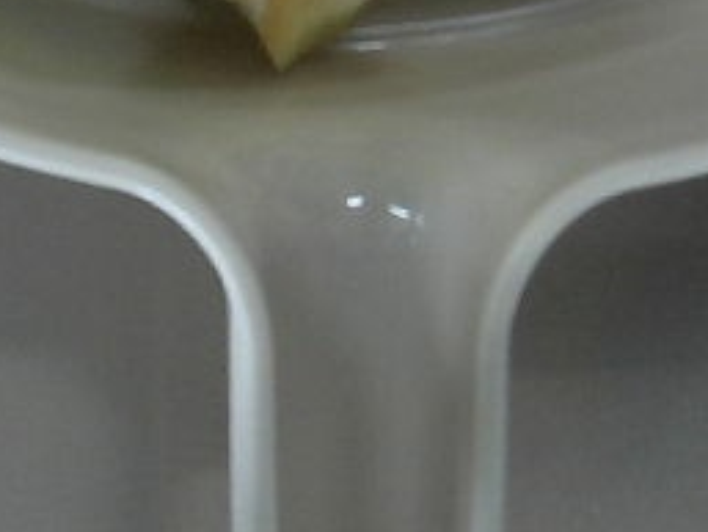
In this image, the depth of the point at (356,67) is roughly 18 cm.
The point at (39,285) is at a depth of 21 cm.
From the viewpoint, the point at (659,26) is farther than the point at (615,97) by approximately 3 cm.
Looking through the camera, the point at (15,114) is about 14 cm away.
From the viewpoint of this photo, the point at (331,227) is 15 cm away.
